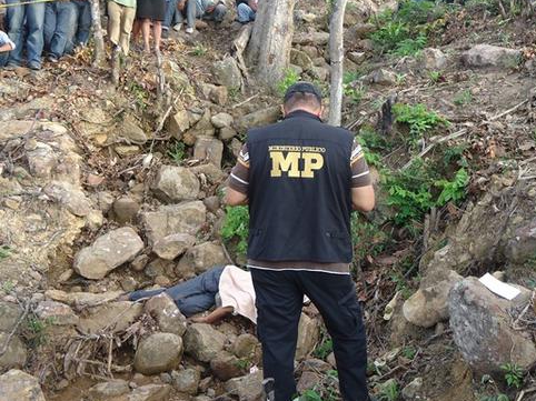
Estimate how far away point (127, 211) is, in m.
7.22
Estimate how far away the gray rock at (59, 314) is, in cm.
560.2
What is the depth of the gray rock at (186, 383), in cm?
537.5
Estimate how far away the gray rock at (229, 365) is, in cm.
552.3
